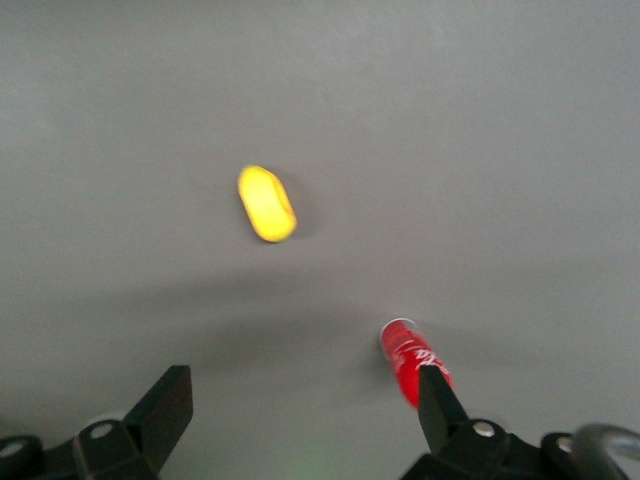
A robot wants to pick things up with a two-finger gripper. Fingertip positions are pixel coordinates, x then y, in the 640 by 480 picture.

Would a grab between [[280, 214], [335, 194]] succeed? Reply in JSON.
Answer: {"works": false, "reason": "finger_hits_object"}

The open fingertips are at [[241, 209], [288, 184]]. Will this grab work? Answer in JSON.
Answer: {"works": true}

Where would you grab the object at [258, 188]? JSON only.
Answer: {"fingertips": [[240, 212], [295, 192]]}

